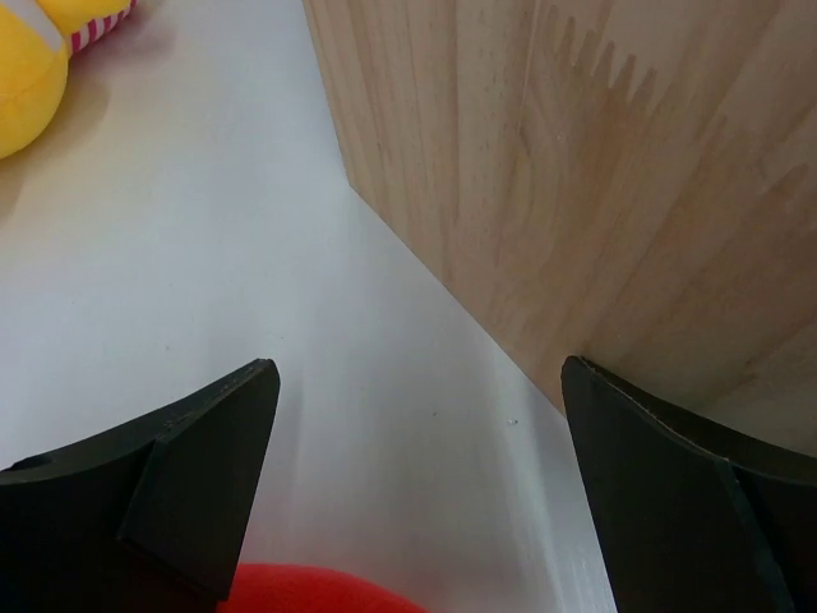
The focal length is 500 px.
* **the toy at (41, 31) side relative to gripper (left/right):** left
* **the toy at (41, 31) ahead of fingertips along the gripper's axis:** 16.1 centimeters
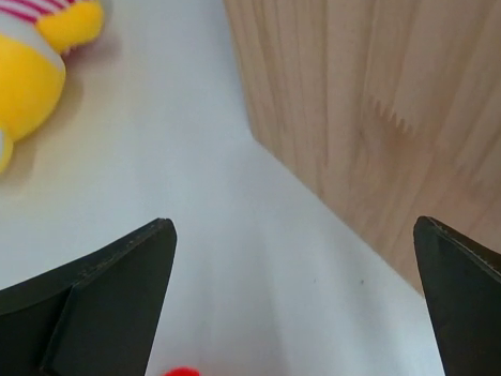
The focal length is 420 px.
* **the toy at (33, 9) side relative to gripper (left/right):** left
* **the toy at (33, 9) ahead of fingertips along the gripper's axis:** 21.2 centimeters
